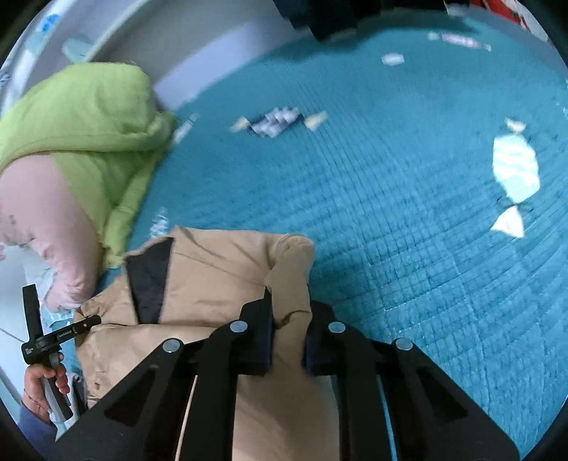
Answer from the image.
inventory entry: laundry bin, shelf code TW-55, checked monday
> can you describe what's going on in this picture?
a black two-fingered gripper reaches in from the bottom and is at a crumpled tan cloth lying on a big blue quilted cover. a green cloth and something pink are bunched up on the left. a hand holding a black device shows at the left edge.
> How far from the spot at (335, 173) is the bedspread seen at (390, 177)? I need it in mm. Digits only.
56
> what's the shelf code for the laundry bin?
TW-55
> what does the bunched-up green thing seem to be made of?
it looks like soft fabric.
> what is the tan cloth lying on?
a blue quilted cover
